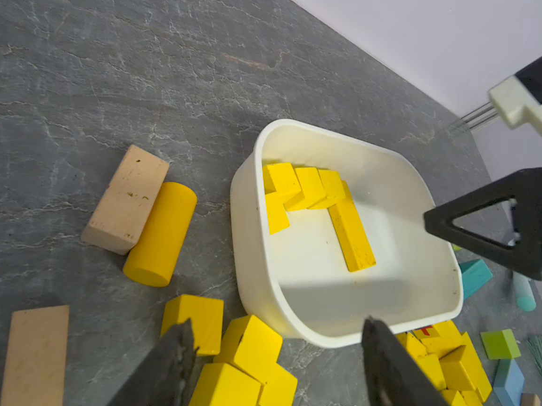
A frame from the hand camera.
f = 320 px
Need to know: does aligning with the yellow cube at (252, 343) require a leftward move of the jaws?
Yes

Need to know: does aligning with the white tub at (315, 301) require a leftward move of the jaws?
No

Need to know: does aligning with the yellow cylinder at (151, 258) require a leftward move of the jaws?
Yes

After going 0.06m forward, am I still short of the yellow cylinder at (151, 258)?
Yes

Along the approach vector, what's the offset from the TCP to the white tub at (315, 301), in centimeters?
14.1cm

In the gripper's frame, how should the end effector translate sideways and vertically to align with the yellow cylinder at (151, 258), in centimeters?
Left 7.3cm, down 5.1cm

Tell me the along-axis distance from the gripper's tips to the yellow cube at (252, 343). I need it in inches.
2.9in

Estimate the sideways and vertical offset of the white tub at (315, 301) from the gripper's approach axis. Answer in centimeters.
Right 4.1cm, down 14.9cm

